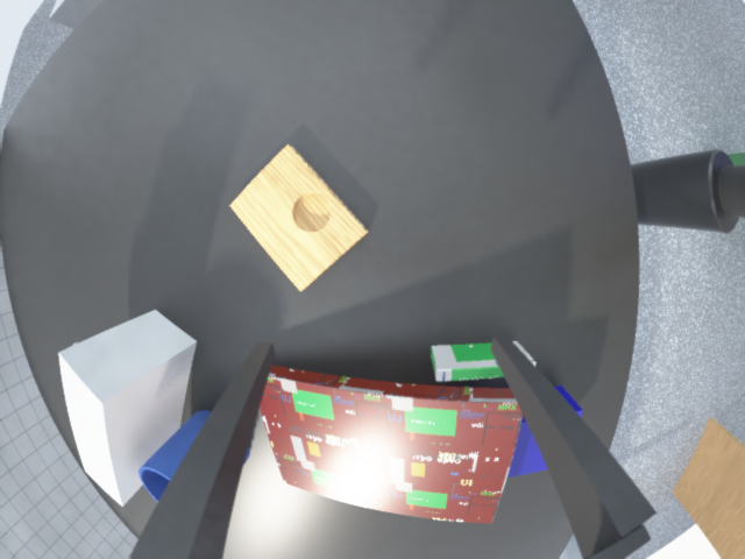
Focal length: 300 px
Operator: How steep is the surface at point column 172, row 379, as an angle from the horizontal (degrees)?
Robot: 90
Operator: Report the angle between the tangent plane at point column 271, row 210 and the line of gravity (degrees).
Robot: 90
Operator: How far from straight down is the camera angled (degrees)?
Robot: 12
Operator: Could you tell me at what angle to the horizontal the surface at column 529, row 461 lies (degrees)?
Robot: 0
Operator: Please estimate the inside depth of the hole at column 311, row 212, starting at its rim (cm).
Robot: 0.7
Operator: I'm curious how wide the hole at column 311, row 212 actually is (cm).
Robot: 2.7
